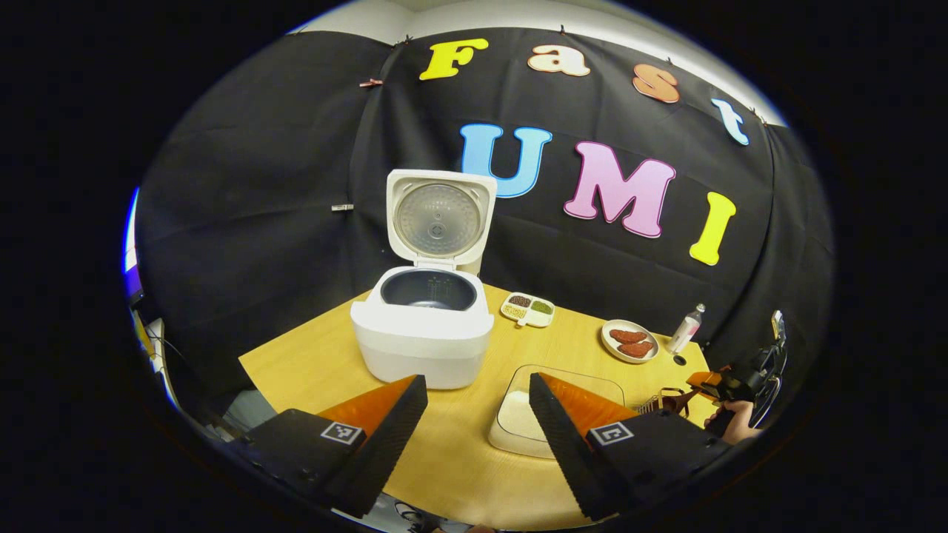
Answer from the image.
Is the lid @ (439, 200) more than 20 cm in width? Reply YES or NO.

YES

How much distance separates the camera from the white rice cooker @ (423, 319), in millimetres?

Depth: 342 mm.

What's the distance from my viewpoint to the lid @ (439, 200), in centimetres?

Estimated at 49.7 cm.

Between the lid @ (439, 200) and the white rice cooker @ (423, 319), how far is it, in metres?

Just about 0.302 m.

